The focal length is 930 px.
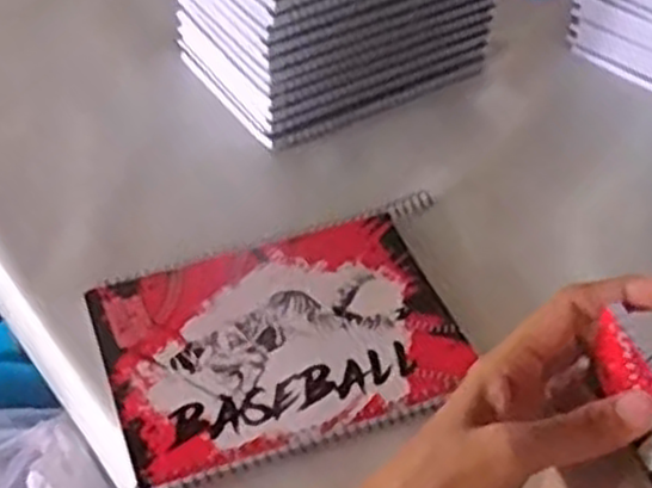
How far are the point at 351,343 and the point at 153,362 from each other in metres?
0.11

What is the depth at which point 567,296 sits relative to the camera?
1.183 ft

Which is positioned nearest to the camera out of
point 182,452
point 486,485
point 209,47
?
point 486,485

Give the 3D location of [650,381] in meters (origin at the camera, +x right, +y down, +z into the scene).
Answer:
(0.118, 0.050, 0.334)

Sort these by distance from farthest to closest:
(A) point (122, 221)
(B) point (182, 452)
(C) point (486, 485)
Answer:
(A) point (122, 221), (B) point (182, 452), (C) point (486, 485)

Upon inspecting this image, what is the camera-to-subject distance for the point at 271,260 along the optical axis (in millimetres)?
576

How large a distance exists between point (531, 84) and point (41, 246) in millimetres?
362

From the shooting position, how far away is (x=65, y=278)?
0.58 m

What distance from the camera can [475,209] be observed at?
2.004ft

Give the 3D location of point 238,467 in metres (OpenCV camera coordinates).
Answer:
(-0.045, 0.115, 0.475)

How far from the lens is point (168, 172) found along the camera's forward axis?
0.65 m

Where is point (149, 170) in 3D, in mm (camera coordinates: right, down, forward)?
(-119, -50, 637)

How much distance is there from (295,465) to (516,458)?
183mm

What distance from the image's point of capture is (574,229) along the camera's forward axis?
1.984 ft

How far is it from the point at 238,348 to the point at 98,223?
0.14 metres

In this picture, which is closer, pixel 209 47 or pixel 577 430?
pixel 577 430

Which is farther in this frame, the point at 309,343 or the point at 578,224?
the point at 578,224

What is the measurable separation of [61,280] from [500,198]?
28.6 centimetres

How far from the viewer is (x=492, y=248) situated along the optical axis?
0.59 metres

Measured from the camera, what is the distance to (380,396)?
0.50 m

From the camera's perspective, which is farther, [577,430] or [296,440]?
[296,440]

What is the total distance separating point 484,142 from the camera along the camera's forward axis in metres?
0.64

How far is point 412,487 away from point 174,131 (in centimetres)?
40.4
